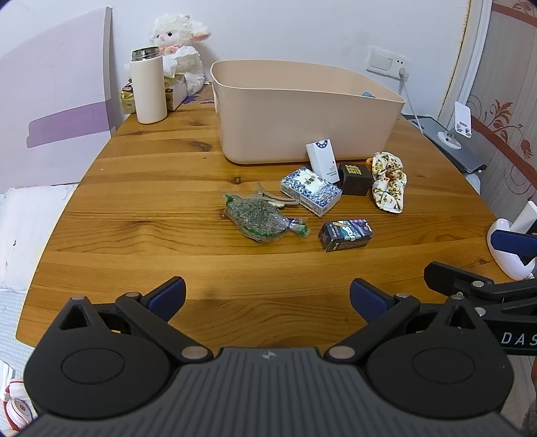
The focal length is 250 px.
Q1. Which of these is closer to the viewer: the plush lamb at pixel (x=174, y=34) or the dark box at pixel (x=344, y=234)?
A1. The dark box

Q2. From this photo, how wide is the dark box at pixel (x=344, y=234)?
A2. Roughly 3.0 centimeters

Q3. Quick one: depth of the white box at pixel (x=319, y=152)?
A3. Roughly 31.8 centimeters

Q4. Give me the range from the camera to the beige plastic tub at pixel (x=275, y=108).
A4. Roughly 28.2 centimeters

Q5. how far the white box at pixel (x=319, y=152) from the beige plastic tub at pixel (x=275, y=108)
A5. Roughly 8.3 centimeters

